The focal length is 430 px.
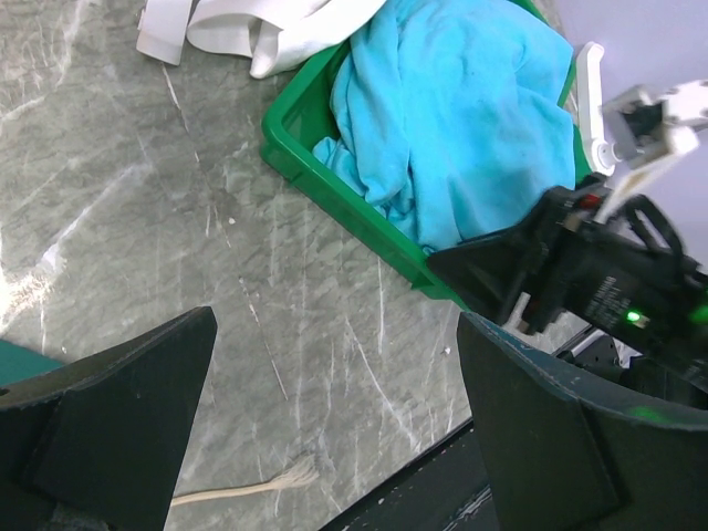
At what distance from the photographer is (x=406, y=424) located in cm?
39.9

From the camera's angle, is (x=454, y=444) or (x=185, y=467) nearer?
(x=185, y=467)

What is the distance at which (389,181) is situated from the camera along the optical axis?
32.7 centimetres

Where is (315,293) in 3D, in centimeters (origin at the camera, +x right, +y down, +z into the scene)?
(-3.1, 2.2, 37.0)

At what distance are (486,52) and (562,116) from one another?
0.09 metres

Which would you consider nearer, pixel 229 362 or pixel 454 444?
pixel 229 362

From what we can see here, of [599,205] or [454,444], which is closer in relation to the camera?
[599,205]

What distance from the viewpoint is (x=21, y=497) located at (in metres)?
0.07

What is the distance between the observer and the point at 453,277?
0.32 m

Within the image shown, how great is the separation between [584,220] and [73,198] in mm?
318

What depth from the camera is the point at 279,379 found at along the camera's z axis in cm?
34.3

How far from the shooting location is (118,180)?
303 mm

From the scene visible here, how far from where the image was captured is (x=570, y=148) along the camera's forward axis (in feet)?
1.29

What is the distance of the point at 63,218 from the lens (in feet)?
0.93

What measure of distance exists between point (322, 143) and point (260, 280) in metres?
0.13

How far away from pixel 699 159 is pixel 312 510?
662 millimetres

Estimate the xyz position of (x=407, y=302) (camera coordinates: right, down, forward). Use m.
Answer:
(0.053, 0.033, 0.419)

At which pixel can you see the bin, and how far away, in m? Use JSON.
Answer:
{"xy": [321, 166], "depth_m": 0.318}
